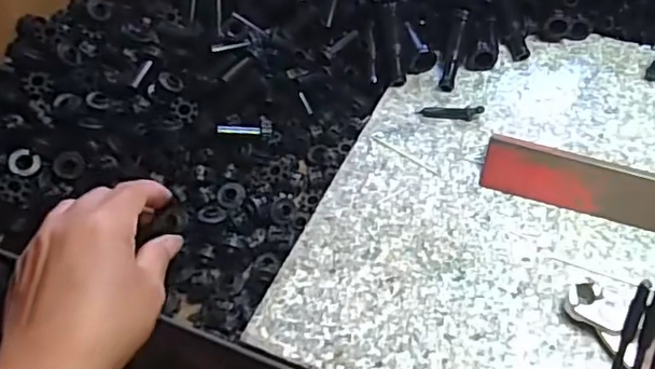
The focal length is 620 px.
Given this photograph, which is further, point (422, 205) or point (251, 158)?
point (251, 158)

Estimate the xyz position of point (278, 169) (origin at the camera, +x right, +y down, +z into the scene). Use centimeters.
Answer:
(-3.2, -1.2, 46.7)

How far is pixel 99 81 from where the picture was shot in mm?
490

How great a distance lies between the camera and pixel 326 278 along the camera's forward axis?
0.41 m

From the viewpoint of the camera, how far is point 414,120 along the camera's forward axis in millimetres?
480

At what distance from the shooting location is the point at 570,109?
472 mm

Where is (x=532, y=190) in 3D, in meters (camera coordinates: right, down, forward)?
(0.147, 0.005, 0.429)

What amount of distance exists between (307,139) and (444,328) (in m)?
0.19

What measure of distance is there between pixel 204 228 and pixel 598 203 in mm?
271

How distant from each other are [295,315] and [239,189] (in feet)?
0.36

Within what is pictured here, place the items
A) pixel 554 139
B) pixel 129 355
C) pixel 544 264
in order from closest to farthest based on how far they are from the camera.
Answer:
pixel 129 355
pixel 544 264
pixel 554 139

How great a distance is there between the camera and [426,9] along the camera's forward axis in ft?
1.70

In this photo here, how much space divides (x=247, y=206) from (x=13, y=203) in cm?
15.3

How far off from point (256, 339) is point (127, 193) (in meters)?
0.11

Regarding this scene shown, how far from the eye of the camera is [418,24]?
510 millimetres

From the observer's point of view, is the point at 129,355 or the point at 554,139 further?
the point at 554,139

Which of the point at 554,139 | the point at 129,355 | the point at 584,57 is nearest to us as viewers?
the point at 129,355

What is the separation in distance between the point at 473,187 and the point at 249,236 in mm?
158

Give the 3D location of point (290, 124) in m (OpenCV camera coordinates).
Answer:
(-0.026, -0.048, 0.494)

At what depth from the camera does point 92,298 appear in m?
0.35

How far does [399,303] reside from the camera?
1.300 feet

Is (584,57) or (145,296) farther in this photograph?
(584,57)

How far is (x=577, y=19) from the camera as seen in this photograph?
0.50 metres
